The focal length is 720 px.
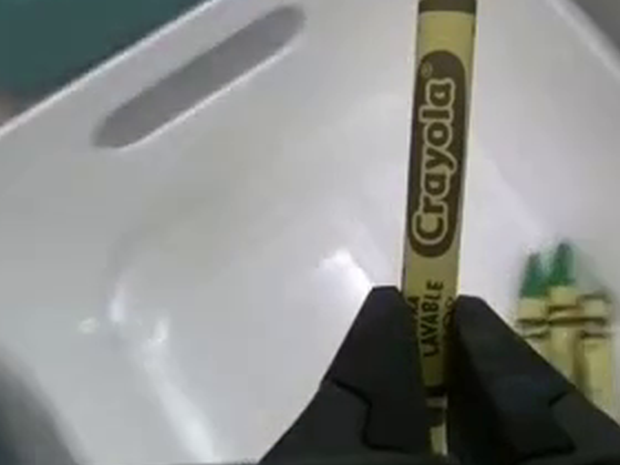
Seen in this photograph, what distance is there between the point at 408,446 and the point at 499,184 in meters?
0.165

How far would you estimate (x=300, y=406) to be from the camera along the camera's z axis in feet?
0.682

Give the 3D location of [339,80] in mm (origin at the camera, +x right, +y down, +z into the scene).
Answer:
(9, -46, 217)

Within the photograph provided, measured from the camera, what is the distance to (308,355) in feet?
0.693

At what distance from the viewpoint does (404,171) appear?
0.222m

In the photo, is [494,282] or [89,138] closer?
[89,138]

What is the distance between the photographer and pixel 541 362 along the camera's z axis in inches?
3.14

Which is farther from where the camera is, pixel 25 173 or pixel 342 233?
pixel 342 233

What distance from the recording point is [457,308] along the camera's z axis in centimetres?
9.7

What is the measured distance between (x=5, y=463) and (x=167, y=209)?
0.277 feet

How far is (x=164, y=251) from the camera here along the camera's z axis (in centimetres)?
22.2

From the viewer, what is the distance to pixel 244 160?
222mm

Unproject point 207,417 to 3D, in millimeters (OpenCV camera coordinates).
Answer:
(-29, 53, 209)

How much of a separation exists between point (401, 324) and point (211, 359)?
131mm

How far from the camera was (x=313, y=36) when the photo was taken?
185 mm

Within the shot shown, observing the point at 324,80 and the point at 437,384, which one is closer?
the point at 437,384

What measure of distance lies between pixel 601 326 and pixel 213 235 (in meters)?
0.117

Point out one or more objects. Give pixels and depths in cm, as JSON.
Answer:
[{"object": "white bin", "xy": [180, 253], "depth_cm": 22.2}, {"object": "yellow-green crayon", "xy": [437, 120], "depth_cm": 9.7}]
